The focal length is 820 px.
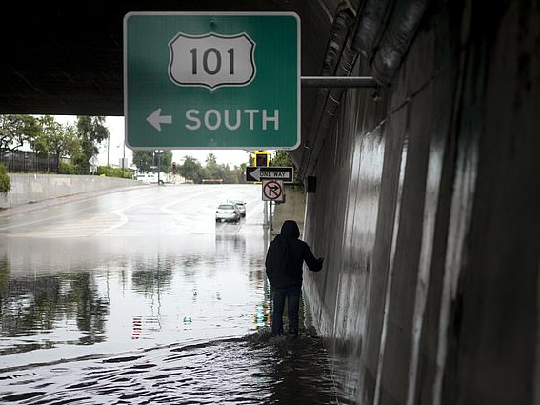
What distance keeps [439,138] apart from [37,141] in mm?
71222

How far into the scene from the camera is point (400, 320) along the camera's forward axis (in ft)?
15.4

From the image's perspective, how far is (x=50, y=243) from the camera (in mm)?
30875

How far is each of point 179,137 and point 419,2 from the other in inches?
114

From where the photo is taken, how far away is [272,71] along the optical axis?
7.11m

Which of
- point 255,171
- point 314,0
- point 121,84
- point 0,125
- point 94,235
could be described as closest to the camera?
point 314,0

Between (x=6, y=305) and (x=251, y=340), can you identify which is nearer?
(x=251, y=340)

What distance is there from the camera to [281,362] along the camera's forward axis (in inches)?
392

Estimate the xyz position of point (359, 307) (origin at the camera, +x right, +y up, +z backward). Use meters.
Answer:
(0.76, -0.88, -6.92)

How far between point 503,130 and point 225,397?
560 centimetres

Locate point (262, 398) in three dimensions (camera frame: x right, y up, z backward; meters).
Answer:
(-0.08, -1.94, -8.08)

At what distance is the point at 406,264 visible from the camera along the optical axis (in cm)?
479

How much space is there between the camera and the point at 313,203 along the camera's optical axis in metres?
20.8

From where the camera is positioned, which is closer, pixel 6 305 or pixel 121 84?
pixel 6 305

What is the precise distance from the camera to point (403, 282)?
478cm

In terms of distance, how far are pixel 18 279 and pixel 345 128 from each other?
1056 cm

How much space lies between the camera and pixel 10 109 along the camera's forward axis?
83.0ft

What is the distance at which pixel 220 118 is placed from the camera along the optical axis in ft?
23.2

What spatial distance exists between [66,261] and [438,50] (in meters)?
20.4

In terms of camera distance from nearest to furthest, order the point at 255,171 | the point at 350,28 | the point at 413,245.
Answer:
the point at 413,245 → the point at 350,28 → the point at 255,171

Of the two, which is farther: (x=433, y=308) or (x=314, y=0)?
(x=314, y=0)

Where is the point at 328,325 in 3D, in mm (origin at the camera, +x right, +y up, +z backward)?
(758, -1603, -10683)

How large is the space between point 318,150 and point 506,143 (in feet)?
52.7
